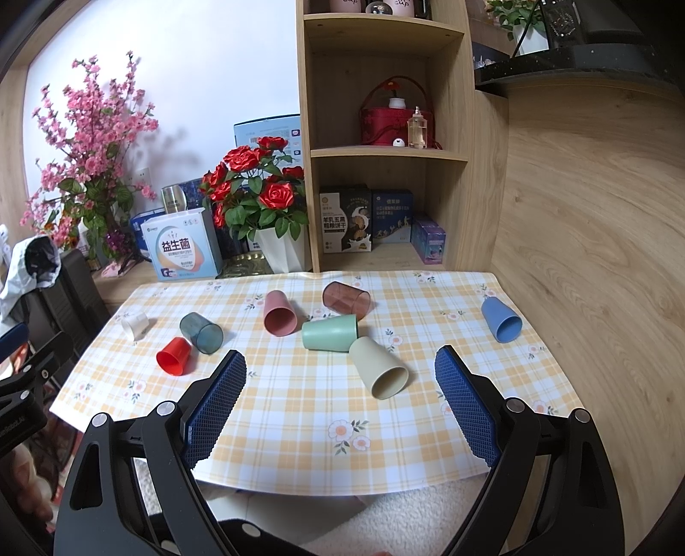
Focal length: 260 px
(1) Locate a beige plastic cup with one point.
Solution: (379, 368)
